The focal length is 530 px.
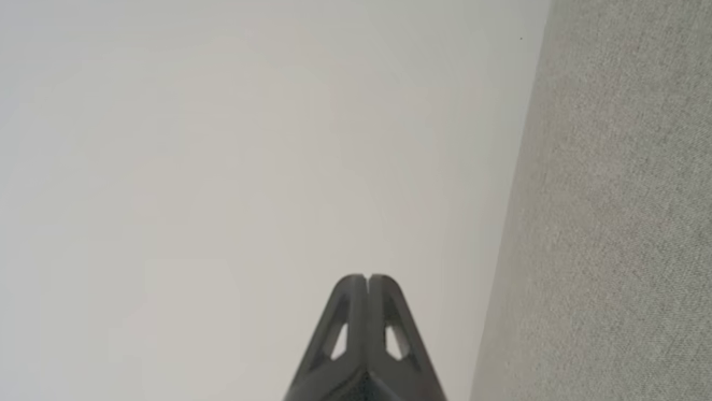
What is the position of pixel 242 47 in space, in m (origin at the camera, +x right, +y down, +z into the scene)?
(-0.113, -0.153, 0.532)

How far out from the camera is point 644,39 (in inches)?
8.78

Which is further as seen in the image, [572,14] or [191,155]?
[191,155]

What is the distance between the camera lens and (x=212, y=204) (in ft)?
1.934

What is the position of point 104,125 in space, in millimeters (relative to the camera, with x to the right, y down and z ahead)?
(-256, -77, 543)

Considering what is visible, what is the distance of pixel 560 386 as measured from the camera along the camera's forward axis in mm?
300

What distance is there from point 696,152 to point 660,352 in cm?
8.0

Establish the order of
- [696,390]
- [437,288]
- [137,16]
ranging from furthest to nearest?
[437,288], [137,16], [696,390]

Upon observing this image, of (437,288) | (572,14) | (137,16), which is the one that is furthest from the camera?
(437,288)

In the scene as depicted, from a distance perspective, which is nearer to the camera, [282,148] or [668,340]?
[668,340]

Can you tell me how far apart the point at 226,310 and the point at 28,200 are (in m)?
0.246

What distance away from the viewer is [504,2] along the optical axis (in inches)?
20.98

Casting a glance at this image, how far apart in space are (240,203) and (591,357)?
41.8cm

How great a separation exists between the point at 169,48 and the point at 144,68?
32 millimetres

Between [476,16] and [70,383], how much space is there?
2.086 ft

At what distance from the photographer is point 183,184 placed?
57.7cm

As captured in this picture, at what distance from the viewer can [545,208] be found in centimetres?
33.6

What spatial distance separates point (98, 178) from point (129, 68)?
0.405 feet

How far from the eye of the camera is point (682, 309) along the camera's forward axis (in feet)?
0.638

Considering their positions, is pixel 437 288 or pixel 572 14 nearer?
pixel 572 14

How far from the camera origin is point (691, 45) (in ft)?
0.628

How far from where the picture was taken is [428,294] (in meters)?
0.655

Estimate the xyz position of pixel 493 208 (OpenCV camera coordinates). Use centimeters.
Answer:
(16.0, 0.9, 61.4)
